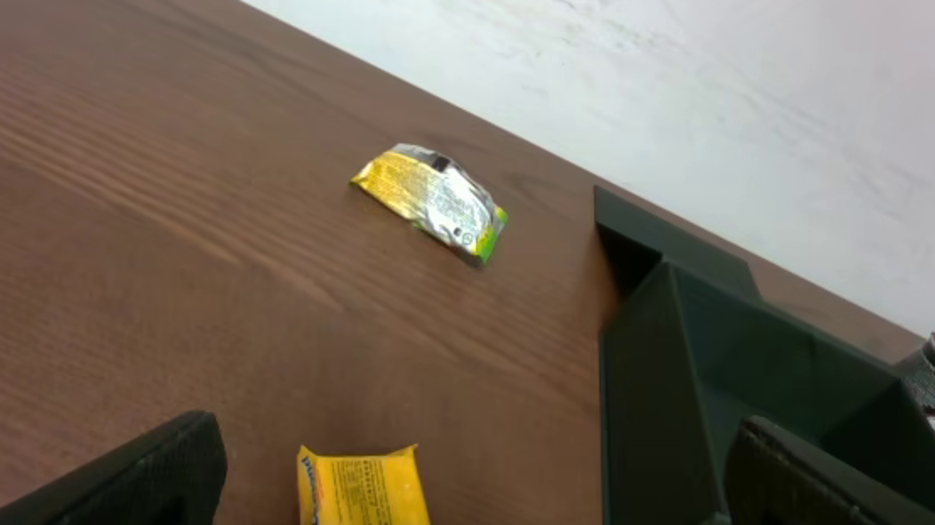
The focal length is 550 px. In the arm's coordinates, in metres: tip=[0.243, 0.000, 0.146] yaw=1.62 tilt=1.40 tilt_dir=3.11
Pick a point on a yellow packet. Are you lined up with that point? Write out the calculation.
Yellow packet: pixel (360, 492)
Where the gripper would land, going straight down: below the picture
Offset right in the picture ≈ 0.012 m
Offset up in the picture ≈ 0.058 m
Picture right, in the arm's axes = (cos(yaw), sin(yaw)) = (cos(1.62), sin(1.62)) = (-0.049, 0.999)
Picture up, in the arm's axes = (-sin(yaw), cos(yaw)) = (-0.999, -0.049)
Move = offset right × picture right + offset up × picture up = 0.012 × (-0.049, 0.999) + 0.058 × (-0.999, -0.049) = (-0.059, 0.009) m
Target = tip + move = (0.243, 0.000) + (-0.059, 0.009) = (0.184, 0.009) m
Distance to move = √((-0.059)² + 0.009²) = 0.060 m
Lined up (within 0.02 m)? 0.060 ≥ 0.02, so no
